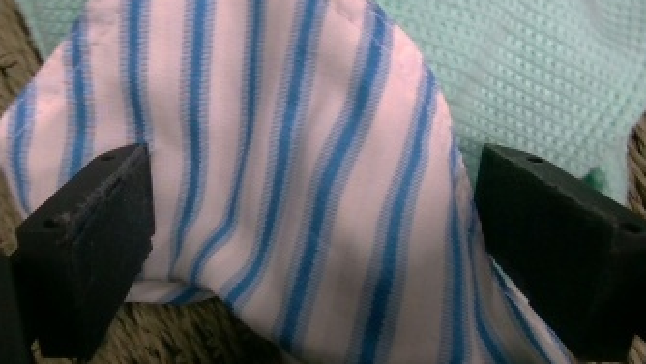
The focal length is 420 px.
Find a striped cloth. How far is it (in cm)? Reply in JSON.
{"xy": [283, 161], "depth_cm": 8.3}
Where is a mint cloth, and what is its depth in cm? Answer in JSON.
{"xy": [523, 14], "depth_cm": 10.0}
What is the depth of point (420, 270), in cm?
7.9
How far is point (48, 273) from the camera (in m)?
0.062
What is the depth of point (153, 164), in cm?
9.0
